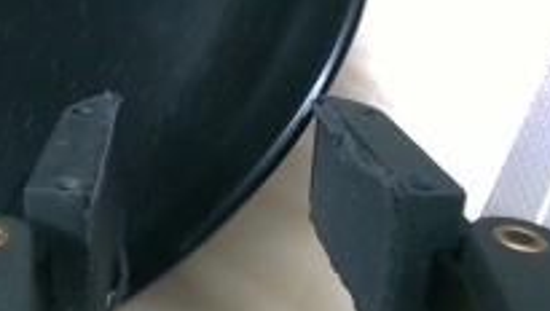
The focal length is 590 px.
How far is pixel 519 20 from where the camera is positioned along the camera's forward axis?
0.185 m

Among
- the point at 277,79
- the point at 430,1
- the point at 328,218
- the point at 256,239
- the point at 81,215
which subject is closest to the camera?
the point at 81,215

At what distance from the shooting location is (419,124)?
0.175 meters

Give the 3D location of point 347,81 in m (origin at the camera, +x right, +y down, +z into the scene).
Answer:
(0.021, -0.023, 0.185)

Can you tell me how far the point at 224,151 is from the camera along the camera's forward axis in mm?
147

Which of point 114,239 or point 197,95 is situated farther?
point 197,95

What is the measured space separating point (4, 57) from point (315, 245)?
12.2 cm

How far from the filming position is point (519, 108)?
0.173 meters

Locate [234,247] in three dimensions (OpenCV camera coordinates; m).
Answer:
(-0.012, 0.026, 0.167)

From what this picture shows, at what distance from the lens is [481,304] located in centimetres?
7.0

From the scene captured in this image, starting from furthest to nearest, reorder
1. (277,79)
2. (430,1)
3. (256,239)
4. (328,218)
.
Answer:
1. (430,1)
2. (256,239)
3. (277,79)
4. (328,218)

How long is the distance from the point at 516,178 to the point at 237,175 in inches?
3.03

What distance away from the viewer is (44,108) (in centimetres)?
18.0

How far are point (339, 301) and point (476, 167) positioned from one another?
0.167ft

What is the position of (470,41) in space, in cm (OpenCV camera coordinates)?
(5.7, -3.4, 18.4)

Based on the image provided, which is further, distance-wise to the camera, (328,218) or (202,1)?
(202,1)

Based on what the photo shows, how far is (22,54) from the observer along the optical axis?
0.189 meters

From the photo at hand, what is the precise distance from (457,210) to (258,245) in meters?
0.096

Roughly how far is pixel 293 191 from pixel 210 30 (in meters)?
0.054

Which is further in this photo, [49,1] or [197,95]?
[49,1]

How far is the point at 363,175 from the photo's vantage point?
83mm

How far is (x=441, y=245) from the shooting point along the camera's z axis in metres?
0.078
